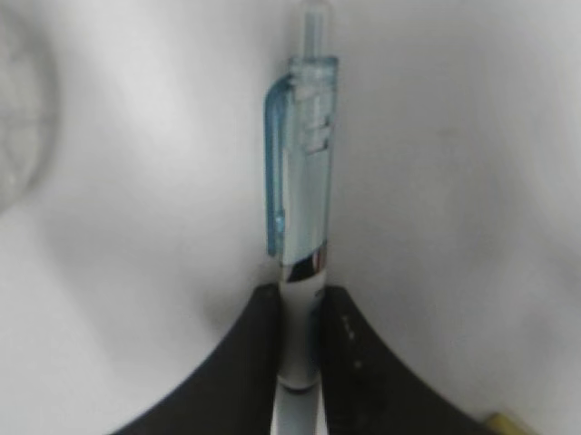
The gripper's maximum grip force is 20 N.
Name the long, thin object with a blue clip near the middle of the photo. It is a pen.
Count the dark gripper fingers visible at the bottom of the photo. There are two dark gripper fingers.
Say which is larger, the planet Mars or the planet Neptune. Neptune
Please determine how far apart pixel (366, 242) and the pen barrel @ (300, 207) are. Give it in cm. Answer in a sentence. I'd say 2.4 centimeters.
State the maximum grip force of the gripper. The gripper's maximum grip force is 20 N.
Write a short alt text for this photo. A blue and clear pen lies between the dark fingers of a gripper above a pale surface.
